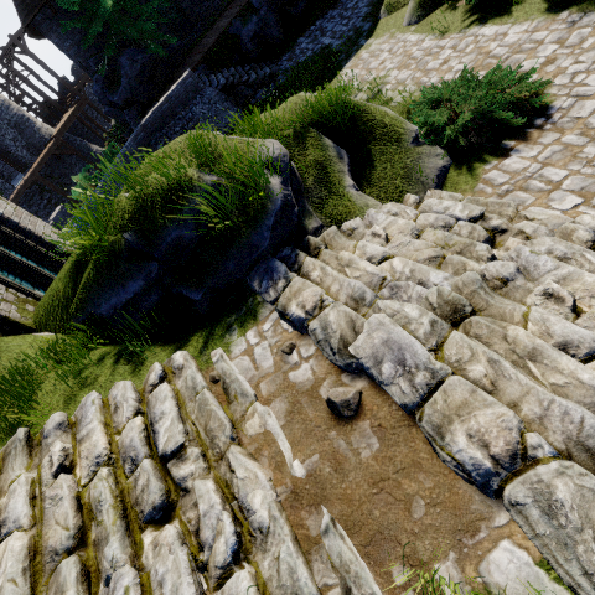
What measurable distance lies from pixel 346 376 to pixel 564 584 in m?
2.00

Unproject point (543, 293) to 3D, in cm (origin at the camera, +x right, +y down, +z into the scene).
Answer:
(228, -4, 369)

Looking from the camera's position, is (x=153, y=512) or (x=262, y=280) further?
(x=262, y=280)

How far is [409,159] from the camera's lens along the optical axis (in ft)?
21.6

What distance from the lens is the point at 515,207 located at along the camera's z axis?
5213 millimetres

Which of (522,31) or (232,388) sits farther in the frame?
(522,31)

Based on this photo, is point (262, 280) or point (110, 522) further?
point (262, 280)

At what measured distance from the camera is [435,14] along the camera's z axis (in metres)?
10.7

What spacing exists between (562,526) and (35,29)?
93.3 feet

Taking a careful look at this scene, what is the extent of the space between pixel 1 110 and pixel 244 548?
4009 centimetres

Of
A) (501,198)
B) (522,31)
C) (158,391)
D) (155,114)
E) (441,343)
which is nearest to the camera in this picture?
(441,343)

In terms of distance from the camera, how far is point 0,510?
364cm

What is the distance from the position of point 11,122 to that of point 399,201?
3737cm

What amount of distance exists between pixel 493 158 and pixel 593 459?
504 cm

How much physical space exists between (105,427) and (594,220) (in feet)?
19.2

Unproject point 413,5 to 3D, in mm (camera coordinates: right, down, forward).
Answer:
(3334, -8410, 11297)

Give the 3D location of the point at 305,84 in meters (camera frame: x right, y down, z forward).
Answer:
(0.29, -7.81, 14.44)

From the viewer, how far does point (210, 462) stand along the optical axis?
365 cm

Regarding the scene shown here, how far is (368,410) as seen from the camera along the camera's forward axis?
11.1ft

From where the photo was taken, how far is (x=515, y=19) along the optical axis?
8182 mm

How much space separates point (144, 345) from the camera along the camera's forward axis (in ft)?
18.2

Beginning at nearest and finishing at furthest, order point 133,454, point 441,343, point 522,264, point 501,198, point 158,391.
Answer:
point 441,343 → point 133,454 → point 522,264 → point 158,391 → point 501,198

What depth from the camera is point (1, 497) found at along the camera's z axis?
3.75m
